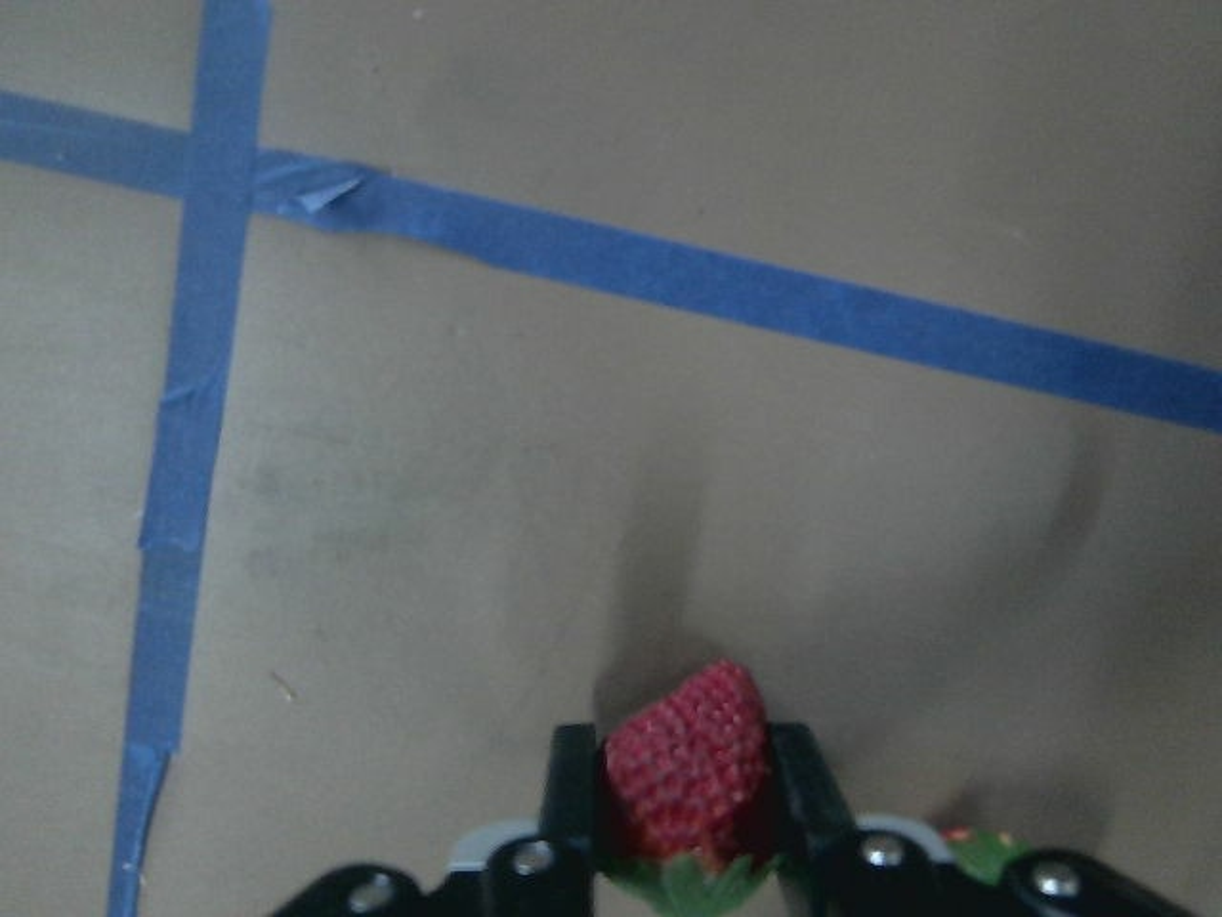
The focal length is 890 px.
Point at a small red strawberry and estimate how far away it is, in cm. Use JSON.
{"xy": [690, 759], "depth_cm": 13.9}
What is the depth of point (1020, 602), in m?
0.158
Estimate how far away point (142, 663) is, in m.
0.159
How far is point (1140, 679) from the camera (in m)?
0.163
